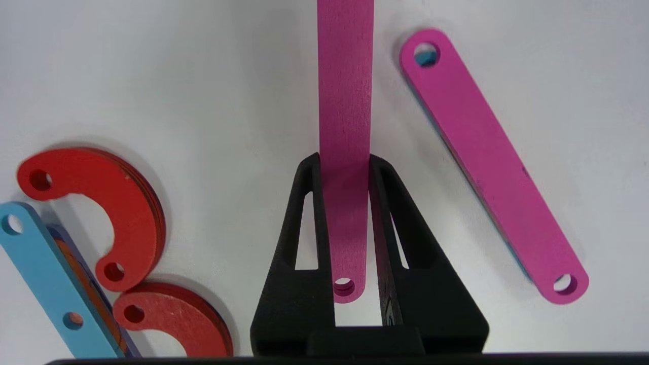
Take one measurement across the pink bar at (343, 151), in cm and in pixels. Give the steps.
Physical size ~ 1.8 cm
Edges: (319, 151), (369, 151)
Size in pixels = 369 - 319 = 50 px
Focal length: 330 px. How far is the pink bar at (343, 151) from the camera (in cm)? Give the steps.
Depth = focal length * physical size / size in pixels = 330 * 1.8 / 50 = 11.9 cm
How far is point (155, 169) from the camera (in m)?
0.147
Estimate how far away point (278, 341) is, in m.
0.065
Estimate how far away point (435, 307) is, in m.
0.071
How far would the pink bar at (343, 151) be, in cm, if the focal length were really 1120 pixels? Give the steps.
Depth = focal length * physical size / size in pixels = 1120 * 1.8 / 50 = 40.3 cm
